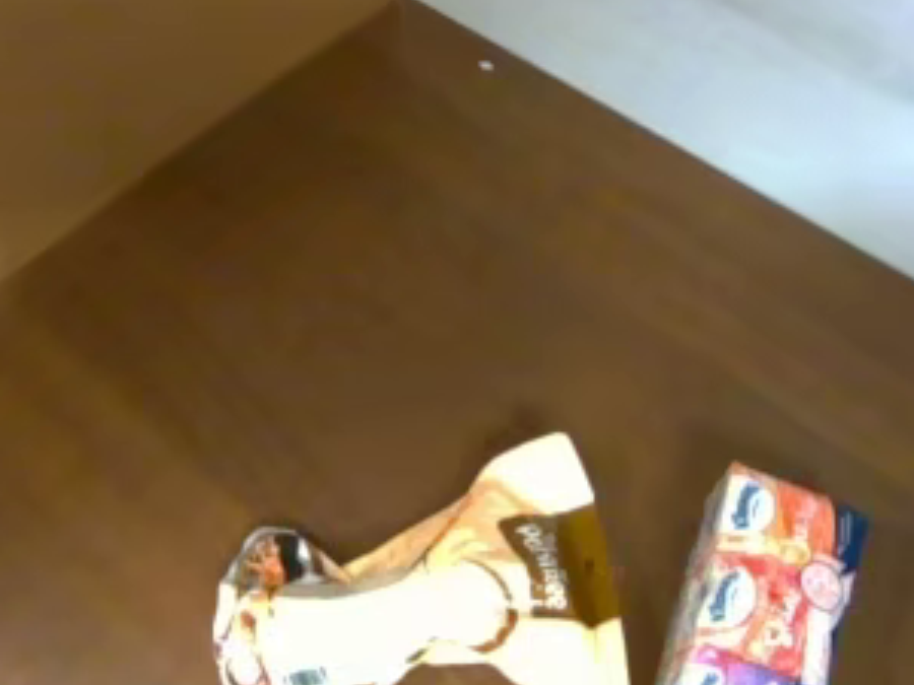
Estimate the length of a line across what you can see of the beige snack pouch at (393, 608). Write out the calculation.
Physical size ~ 21.5 cm
Endpoints: (217, 645), (608, 565)
Size in pixels = sqrt((608 - 217)**2 + (645 - 565)**2) = 399 px
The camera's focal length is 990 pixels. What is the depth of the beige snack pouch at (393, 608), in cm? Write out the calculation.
Distance from the camera = focal length * physical size / size in pixels = 990 * 21.5 / 399 = 53.3 cm
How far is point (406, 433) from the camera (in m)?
0.61
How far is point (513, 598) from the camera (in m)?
0.52
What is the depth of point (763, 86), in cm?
64.8
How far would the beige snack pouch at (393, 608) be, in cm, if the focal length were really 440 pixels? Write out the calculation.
Distance from the camera = focal length * physical size / size in pixels = 440 * 21.5 / 399 = 23.7 cm
